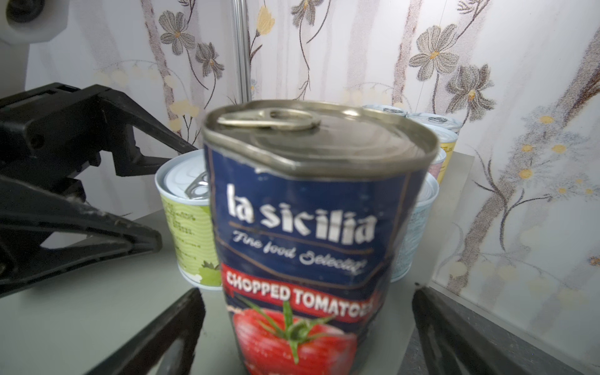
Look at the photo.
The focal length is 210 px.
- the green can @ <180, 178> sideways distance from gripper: 75 mm left.
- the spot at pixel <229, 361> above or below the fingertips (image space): Below.
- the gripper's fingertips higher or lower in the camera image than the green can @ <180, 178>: Lower.
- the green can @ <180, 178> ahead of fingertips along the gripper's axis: 53 mm.
